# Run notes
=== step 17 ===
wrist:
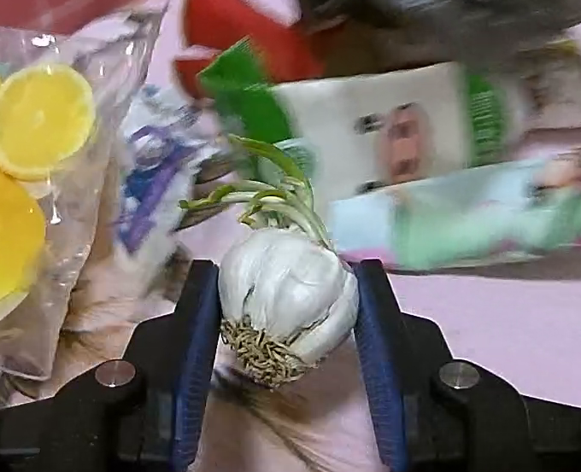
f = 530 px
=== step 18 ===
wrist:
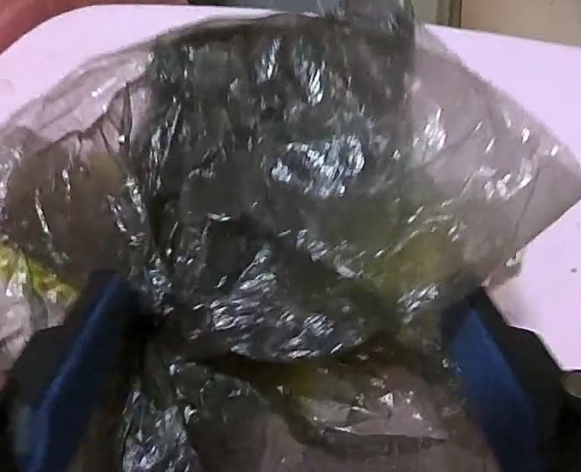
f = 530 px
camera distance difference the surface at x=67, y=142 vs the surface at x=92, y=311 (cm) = 2.9
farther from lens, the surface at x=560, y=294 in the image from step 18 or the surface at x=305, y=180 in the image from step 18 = surface at x=560, y=294 in the image from step 18
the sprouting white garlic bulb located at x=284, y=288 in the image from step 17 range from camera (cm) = 10.7
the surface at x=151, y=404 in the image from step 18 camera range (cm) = 11.1
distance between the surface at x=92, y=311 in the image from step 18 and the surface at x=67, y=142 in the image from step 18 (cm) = 5.1
